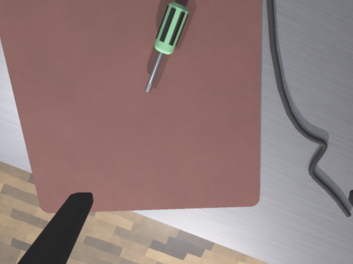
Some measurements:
From the screwdriver near <167, 36> to the surface at <345, 235> it is 32.2 cm.
Between the surface at <158, 153> and the screwdriver near <167, 36>, the one closer to the camera is the screwdriver near <167, 36>.
The estimated distance from the surface at <158, 153> to the surface at <267, 79> is 14.6 cm.
Along the camera's viewing axis, the surface at <160, 33> is 33.4 cm out.
The surface at <345, 235> is at a depth of 41.6 cm.
The segment joining the surface at <98, 140> and the surface at <27, 115> has a length of 8.2 cm.
Looking through the camera, the surface at <267, 79> is about 35.9 cm away.
